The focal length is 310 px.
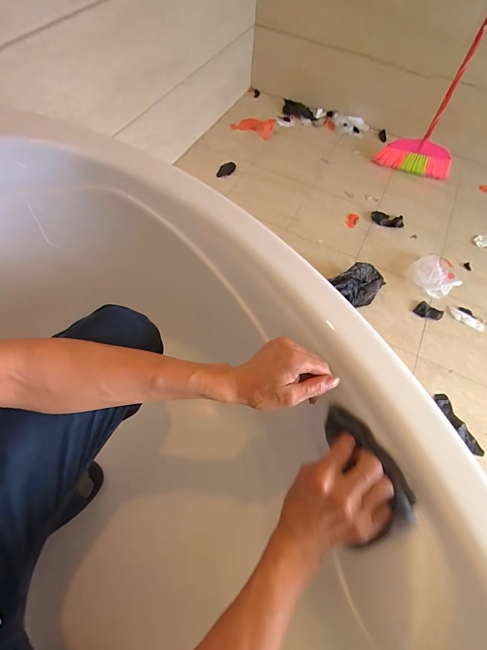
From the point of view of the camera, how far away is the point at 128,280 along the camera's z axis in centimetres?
64.7

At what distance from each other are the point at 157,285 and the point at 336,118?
1.403m

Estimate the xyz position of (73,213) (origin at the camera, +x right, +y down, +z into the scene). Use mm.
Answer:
(-304, -199, 547)

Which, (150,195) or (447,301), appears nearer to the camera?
(150,195)

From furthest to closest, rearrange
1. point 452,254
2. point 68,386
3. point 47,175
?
point 452,254
point 47,175
point 68,386

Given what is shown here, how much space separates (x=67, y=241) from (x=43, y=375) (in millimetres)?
347

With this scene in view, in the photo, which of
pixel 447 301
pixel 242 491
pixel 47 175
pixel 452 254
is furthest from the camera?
pixel 452 254

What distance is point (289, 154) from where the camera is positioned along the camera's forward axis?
1407mm

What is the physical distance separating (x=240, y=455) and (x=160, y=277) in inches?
16.80

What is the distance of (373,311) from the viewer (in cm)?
104.1

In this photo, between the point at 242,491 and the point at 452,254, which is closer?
the point at 242,491

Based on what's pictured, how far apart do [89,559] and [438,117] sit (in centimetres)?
185.3

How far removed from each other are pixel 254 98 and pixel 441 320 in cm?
141.8

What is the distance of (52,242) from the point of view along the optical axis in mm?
566

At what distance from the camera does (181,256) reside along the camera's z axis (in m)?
0.589

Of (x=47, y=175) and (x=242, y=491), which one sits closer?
(x=47, y=175)

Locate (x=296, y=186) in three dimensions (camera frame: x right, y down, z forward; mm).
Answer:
(227, -595, 1316)

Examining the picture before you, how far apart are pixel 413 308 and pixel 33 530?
114.3cm

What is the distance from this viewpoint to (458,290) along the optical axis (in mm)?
1100

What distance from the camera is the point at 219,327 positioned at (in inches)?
26.79

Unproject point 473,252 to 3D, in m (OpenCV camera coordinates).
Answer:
(0.916, -0.290, 1.221)

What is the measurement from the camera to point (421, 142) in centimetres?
132.3

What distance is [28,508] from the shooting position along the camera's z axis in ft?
1.253
